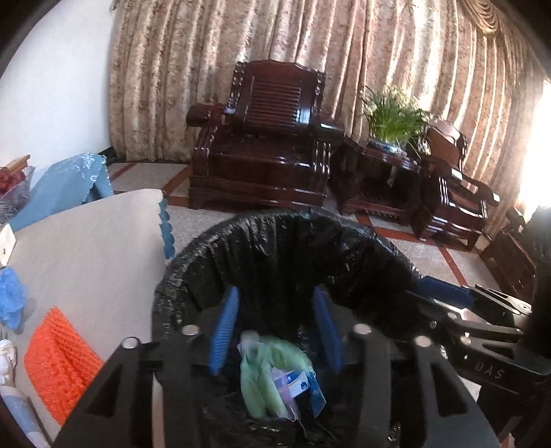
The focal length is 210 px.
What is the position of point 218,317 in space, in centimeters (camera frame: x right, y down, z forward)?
(-2.6, 3.7, 8.8)

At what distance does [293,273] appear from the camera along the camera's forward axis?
1.151 feet

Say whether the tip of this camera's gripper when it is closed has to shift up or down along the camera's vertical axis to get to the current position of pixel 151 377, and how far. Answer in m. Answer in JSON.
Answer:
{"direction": "down", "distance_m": 0.019}

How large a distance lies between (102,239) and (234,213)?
99.0 cm

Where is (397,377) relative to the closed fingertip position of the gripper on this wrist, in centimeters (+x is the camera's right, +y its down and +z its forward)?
(4.7, 2.0, -7.3)

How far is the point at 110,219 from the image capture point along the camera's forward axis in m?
0.296

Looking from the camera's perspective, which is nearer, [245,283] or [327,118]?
[245,283]

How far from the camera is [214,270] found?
260 millimetres

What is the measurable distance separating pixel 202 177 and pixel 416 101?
1.432 meters

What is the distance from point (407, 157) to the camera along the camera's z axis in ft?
4.131

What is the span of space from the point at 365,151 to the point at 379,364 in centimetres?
131.6

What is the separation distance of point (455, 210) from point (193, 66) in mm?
2388

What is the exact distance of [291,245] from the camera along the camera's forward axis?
330 millimetres

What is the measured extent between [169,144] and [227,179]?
111.2cm

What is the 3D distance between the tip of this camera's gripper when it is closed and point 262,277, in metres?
0.203

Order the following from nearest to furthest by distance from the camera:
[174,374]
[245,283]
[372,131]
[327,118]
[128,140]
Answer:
[174,374], [245,283], [327,118], [372,131], [128,140]

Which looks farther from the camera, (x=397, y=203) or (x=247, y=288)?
(x=397, y=203)

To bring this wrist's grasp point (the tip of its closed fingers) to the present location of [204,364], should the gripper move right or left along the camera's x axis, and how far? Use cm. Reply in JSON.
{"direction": "left", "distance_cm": 2.4}

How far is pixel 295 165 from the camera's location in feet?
3.424

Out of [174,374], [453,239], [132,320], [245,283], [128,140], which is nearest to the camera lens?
[174,374]

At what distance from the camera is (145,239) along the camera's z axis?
10.93 inches

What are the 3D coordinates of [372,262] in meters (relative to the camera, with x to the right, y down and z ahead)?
(0.151, 0.044, 0.304)

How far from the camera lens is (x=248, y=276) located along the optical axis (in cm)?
31.4

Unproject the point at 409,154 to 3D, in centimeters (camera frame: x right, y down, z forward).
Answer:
(105.1, -62.5, 132.9)

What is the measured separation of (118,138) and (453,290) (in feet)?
8.668

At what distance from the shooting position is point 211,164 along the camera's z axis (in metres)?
1.061

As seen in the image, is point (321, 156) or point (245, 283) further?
point (321, 156)
